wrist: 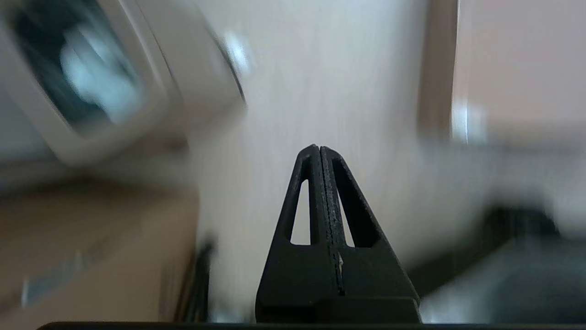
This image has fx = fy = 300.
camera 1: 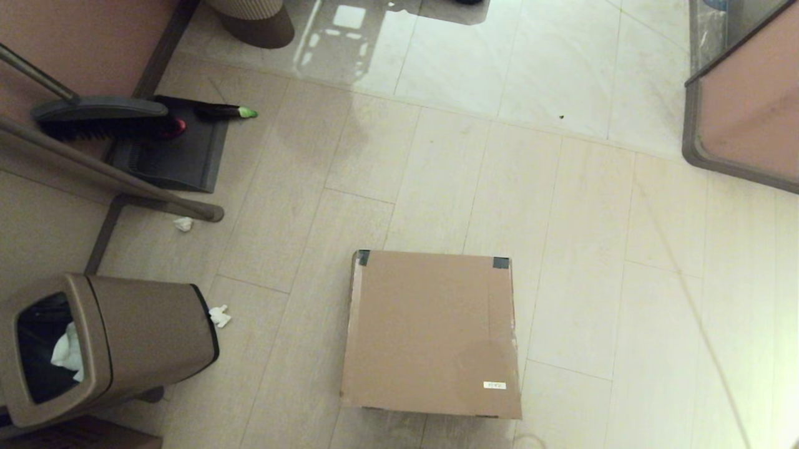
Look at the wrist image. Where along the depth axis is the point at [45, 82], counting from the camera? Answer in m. About 0.382 m.
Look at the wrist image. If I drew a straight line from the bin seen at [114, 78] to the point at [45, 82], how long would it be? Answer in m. About 0.099 m.
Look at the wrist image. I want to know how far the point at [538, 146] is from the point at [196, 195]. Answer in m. About 0.742 m.
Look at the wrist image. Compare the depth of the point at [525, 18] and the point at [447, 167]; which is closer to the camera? The point at [525, 18].
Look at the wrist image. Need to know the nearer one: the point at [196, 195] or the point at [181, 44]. The point at [181, 44].
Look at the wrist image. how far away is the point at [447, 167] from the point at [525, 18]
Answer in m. About 0.294 m.
